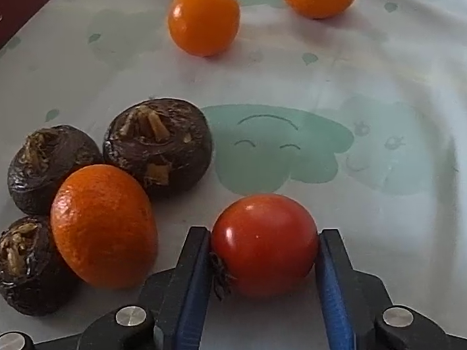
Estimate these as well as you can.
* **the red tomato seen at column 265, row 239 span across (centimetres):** 2.8
